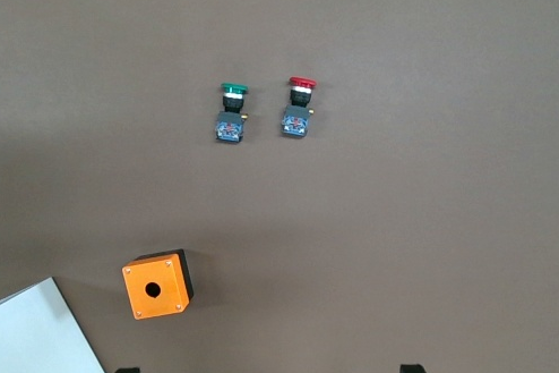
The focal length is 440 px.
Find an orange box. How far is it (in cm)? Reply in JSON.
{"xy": [158, 284], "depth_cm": 60.6}
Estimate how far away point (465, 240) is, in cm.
65.4
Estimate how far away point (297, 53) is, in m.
0.61
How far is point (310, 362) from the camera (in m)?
0.69
